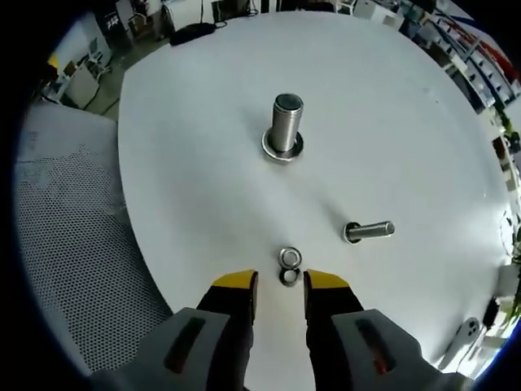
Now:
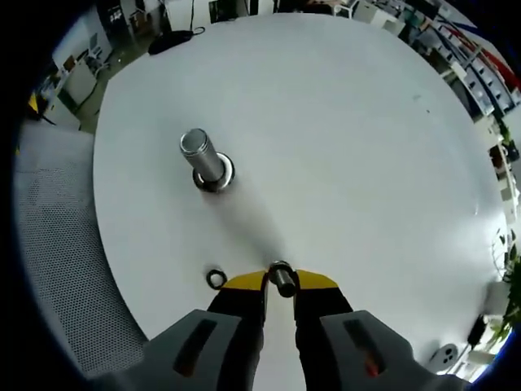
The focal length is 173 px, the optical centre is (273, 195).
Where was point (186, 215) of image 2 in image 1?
[250, 187]
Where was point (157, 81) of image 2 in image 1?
[190, 67]
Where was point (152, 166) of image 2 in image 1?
[203, 141]
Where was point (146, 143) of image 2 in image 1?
[191, 121]
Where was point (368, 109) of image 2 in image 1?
[391, 100]
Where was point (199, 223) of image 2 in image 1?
[267, 194]
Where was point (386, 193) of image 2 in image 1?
[415, 169]
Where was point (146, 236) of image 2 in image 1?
[200, 214]
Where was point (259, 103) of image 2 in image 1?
[305, 88]
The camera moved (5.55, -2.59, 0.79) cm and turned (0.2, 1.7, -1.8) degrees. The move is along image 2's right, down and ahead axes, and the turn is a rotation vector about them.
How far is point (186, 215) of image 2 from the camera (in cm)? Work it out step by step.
In image 1: (250, 187)
Lens distortion: too large to triangulate
Estimated depth ≈ 14.2 cm
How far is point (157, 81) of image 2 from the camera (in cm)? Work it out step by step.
In image 1: (190, 67)
Lens distortion: too large to triangulate
Estimated depth ≈ 18.7 cm
